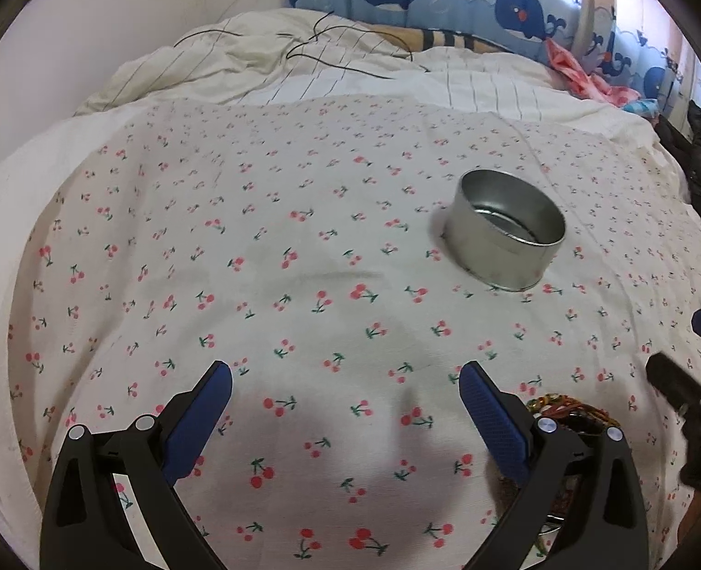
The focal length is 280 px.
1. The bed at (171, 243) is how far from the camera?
222 mm
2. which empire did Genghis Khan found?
Genghis Khan founded the Mongol Empire.
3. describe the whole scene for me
A plain silver metal cup stands on a pale sheet printed with small red cherries. Two black gripper fingers with blue pads reach in from the bottom, and a cluster of dark and reddish items sits partly hidden behind the right one. Rumpled white fabric, a pink cloth and a blue patterned curtain are at the back.
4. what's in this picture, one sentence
A gripper's view of a cherry-print sheet with a metal cup on it and a partly hidden dark and reddish cluster at the lower right.
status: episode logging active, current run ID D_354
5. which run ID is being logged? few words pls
Run ID D_354
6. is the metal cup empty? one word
Yes
